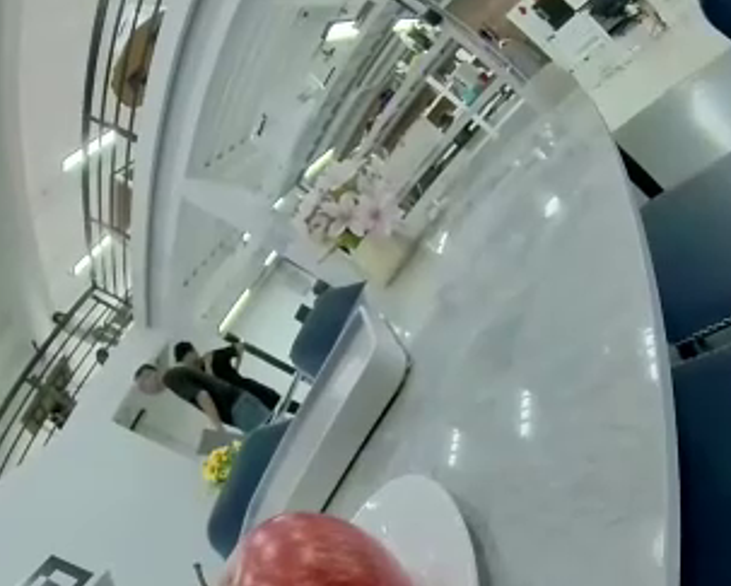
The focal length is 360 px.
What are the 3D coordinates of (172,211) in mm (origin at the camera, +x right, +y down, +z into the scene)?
(-1772, -821, 3539)

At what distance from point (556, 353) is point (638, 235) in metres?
0.06

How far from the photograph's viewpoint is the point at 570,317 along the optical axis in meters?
0.14

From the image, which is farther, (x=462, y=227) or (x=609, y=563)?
(x=462, y=227)

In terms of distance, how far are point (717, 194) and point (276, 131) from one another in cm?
278.8

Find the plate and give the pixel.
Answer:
[425,524]

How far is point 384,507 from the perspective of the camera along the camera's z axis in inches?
5.46

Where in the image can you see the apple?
(307, 570)

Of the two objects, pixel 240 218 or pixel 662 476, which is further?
pixel 240 218

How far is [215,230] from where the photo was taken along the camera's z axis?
16.904 ft

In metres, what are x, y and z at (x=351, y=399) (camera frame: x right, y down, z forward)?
(-0.013, 0.077, 0.268)

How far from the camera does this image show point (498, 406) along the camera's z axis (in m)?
0.15

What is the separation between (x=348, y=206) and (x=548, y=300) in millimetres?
442

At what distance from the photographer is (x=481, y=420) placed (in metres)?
0.15

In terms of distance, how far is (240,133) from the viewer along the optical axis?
14.373 feet

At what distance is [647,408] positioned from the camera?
7.9 cm

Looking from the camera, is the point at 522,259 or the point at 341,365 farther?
the point at 341,365

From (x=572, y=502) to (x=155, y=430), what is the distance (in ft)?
18.56

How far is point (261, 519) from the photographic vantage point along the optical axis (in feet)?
1.58
